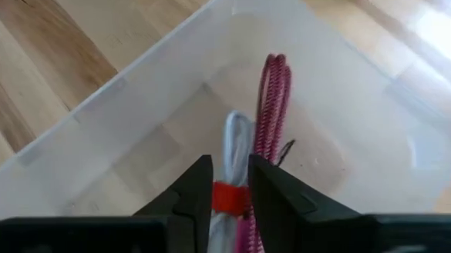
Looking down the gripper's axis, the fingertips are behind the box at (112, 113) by 7.3 cm.
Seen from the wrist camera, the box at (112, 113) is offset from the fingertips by 7.9 cm to the left.
